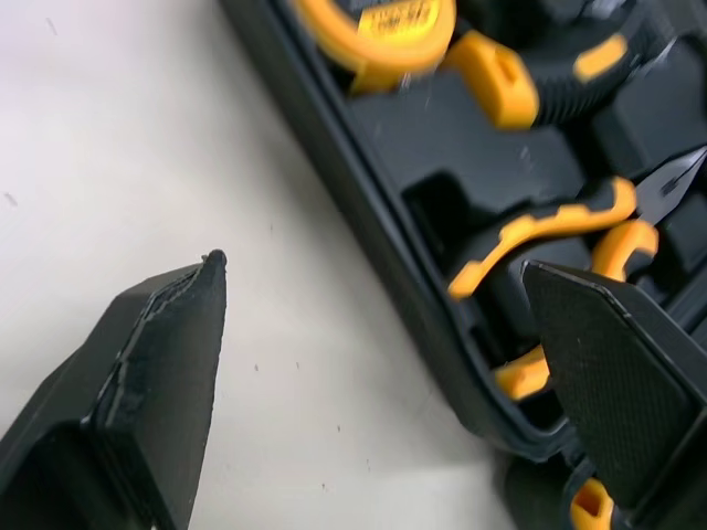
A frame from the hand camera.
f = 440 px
which is deeper pixel [447, 316] or pixel [421, 458]
(a) pixel [421, 458]
(b) pixel [447, 316]
(a) pixel [421, 458]
Let me know the depth of pixel [302, 66].
(a) 122 millimeters
(b) 240 millimeters
(a) 122 millimeters
Depth-wise, pixel [647, 358] or the case wall at [421, 298]: which comes first?
(a) pixel [647, 358]
(b) the case wall at [421, 298]
(a) pixel [647, 358]
